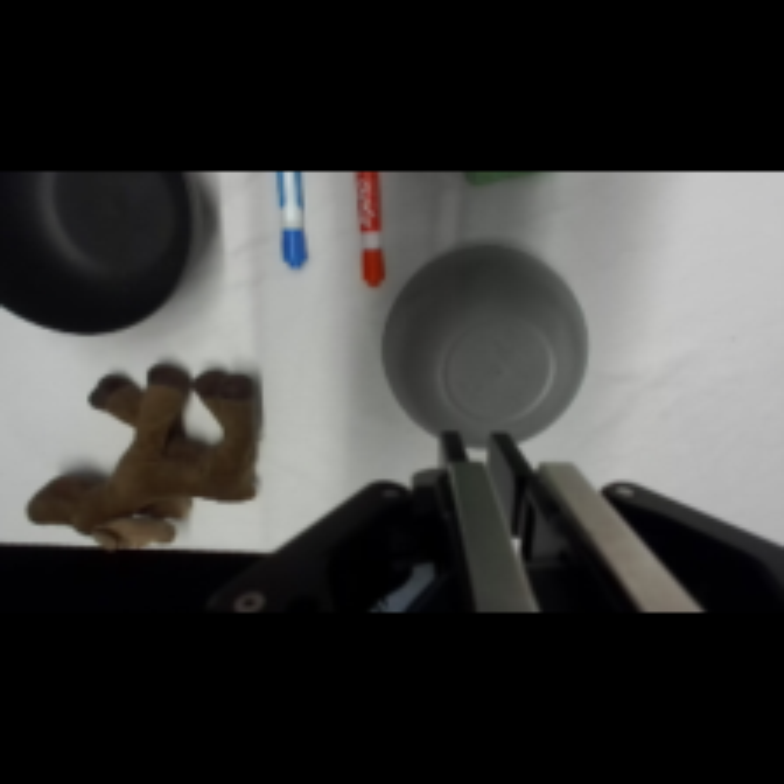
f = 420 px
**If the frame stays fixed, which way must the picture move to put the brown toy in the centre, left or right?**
Right.

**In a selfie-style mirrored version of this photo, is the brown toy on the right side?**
Yes.

